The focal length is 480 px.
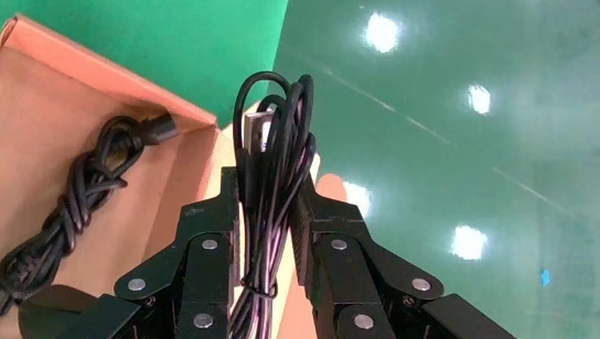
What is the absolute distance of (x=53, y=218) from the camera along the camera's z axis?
0.34m

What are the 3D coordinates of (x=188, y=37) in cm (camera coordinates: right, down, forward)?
(-10.5, -12.4, 44.4)

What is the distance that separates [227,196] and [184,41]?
34.4 centimetres

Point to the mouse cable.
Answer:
[270,176]

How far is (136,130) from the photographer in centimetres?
38.0

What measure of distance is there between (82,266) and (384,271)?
1.041ft

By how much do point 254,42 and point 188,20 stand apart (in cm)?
7.8

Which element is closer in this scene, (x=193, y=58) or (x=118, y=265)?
(x=118, y=265)

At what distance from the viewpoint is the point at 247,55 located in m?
0.49

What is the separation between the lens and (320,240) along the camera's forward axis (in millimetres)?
114

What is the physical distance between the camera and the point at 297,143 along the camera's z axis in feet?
0.47

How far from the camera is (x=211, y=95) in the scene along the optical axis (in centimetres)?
45.5

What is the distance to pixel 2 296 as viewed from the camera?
0.31 meters

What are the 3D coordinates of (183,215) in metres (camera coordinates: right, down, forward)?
(-0.030, 0.012, 0.122)

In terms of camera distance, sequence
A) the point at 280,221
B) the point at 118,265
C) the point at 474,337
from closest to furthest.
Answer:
the point at 474,337
the point at 280,221
the point at 118,265

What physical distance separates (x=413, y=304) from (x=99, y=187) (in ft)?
0.98

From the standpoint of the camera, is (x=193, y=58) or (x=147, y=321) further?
(x=193, y=58)

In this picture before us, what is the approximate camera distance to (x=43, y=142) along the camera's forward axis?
1.131 feet
